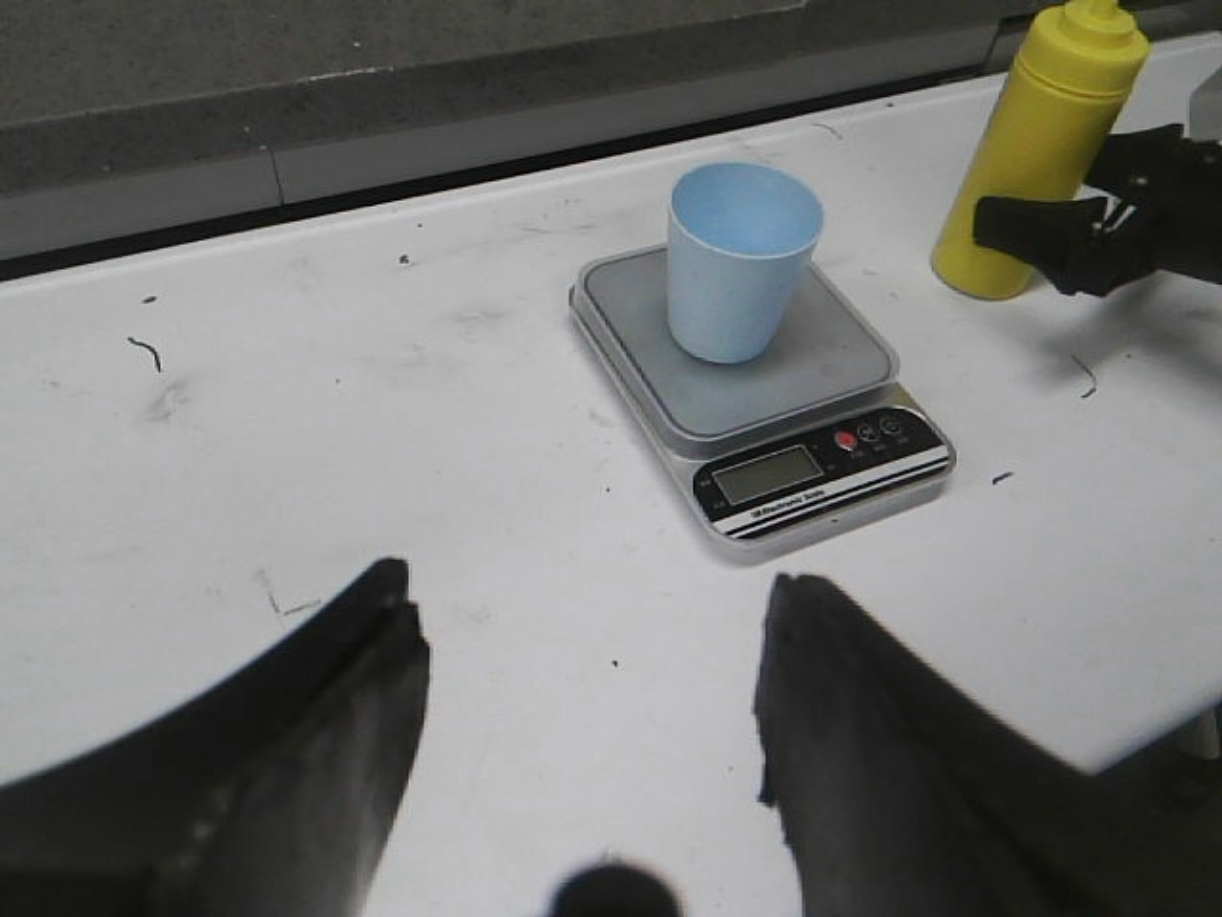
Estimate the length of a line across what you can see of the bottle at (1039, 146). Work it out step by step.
Physical size ≈ 5.9 cm
Endpoints: (990, 121), (1085, 169)
Size in the image = √((1085 - 990)² + (169 - 121)²) = 106 px
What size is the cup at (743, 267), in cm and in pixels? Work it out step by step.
Physical size ≈ 10.0 cm
Endpoints: (741, 362), (747, 164)
Size in the image = √((747 - 741)² + (362 - 164)²) = 198 px
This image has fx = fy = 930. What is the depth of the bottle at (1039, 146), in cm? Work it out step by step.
Depth = focal length · physical size / size in the image = 930 · 5.9 / 106 = 51.8 cm
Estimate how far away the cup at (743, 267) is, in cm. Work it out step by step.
Depth = focal length · physical size / size in the image = 930 · 10.0 / 198 = 47.0 cm
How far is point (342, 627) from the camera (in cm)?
9.7
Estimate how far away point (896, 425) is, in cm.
49.8
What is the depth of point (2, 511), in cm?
44.7
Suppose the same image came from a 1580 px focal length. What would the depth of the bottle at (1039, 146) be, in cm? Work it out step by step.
Depth = focal length · physical size / size in the image = 1580 · 5.9 / 106 = 87.9 cm
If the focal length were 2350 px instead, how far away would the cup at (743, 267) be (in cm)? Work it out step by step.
Depth = focal length · physical size / size in the image = 2350 · 10.0 / 198 = 118.7 cm
